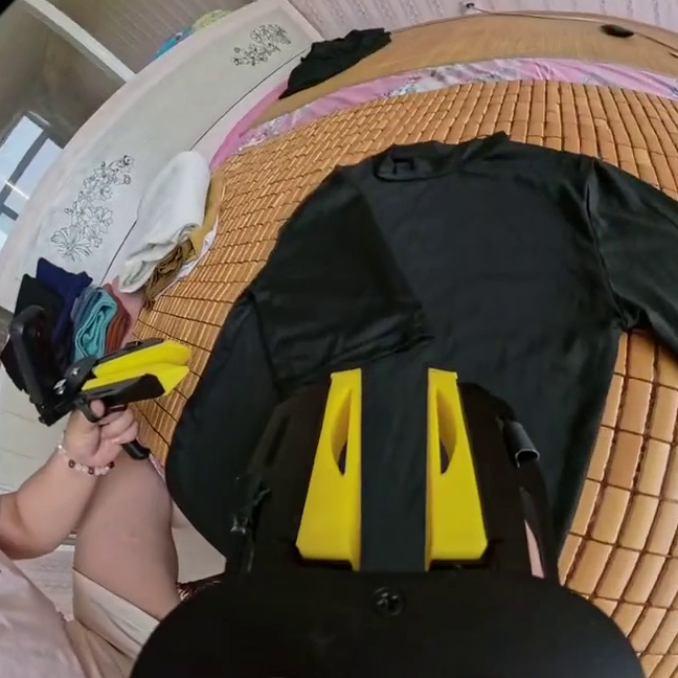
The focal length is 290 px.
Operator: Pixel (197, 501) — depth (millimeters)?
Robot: 405 mm.
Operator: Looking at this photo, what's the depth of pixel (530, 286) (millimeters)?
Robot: 270 mm.
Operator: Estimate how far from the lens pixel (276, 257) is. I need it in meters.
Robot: 0.529 m.
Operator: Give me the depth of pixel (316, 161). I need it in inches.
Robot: 25.9 in.
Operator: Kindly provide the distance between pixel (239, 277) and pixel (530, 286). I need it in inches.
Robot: 20.5 in.
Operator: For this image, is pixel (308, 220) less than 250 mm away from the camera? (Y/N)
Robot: N.
